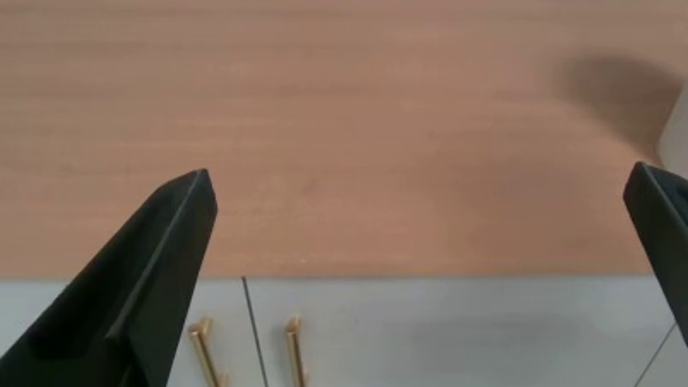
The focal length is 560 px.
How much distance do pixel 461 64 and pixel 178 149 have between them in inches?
13.63

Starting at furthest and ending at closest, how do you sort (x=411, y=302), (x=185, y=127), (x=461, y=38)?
1. (x=461, y=38)
2. (x=185, y=127)
3. (x=411, y=302)

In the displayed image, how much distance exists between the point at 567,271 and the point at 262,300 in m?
0.24

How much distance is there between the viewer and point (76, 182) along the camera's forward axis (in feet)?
1.60

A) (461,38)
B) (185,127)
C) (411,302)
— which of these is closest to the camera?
(411,302)

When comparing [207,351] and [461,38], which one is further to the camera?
[461,38]

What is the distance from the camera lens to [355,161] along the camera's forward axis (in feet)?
1.67

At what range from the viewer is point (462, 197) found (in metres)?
0.47

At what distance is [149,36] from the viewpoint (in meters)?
0.71

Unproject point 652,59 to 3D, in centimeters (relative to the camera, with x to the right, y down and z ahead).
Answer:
(39.8, -17.3, 68.6)

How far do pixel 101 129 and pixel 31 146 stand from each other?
6.2cm

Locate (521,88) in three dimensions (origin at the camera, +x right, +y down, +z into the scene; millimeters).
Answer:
(203, -120, 622)

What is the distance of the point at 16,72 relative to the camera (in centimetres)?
63.9

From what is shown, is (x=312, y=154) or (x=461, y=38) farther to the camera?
(x=461, y=38)

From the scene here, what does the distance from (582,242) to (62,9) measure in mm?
731

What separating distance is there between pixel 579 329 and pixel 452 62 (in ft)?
1.13

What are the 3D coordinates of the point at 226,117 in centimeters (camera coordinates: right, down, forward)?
(-11.5, -7.7, 56.9)

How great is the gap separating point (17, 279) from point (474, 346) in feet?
1.26

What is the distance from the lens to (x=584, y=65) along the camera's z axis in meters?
0.67

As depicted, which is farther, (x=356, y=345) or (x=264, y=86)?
(x=264, y=86)

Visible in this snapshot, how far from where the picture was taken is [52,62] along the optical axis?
2.157 feet

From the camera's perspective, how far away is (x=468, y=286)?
0.44m

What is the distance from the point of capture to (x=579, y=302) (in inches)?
18.52
